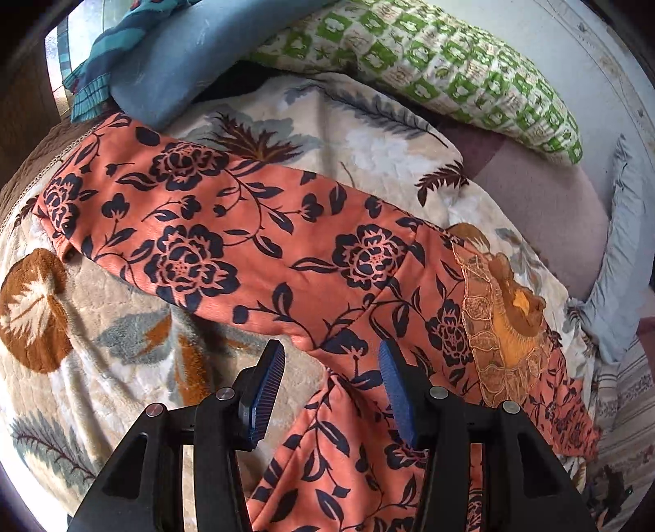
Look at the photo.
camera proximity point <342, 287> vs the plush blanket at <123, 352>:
plush blanket at <123, 352>
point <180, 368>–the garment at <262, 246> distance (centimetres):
11.8
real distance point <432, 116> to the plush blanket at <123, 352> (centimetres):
53.6
